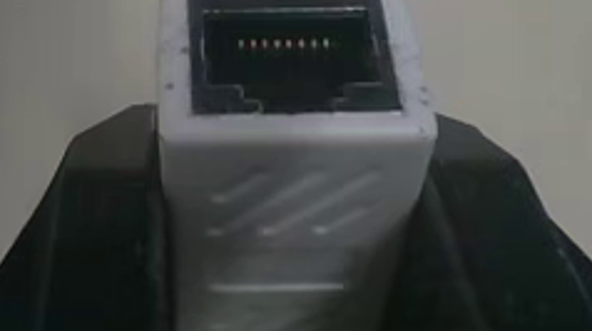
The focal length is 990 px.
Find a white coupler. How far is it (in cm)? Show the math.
Pixel: (292, 165)
Endpoints: (163, 177), (427, 172)
Apparent size = √((427 - 163)² + (177 - 172)²) = 264 px
Actual size ≈ 2.0 cm
Depth = focal length · actual size / apparent size = 990 · 2.0 / 264 = 7.5 cm
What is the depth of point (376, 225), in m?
0.077
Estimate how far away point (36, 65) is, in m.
0.121
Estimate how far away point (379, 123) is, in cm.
7.2
